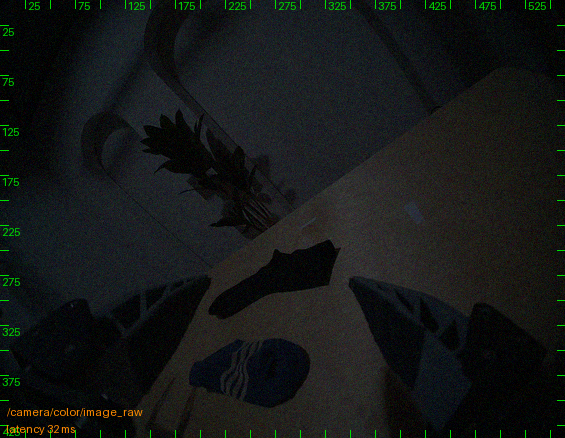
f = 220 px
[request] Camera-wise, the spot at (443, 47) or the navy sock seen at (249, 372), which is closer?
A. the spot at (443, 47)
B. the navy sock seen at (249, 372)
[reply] B
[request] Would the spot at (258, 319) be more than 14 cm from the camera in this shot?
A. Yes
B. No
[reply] A
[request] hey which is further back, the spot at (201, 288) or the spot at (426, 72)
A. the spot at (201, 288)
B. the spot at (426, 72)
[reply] B
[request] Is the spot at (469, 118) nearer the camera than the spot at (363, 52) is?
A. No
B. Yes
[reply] B
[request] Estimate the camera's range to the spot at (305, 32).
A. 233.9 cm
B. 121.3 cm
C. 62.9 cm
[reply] B
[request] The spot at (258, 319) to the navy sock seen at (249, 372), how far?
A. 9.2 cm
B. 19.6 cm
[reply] A
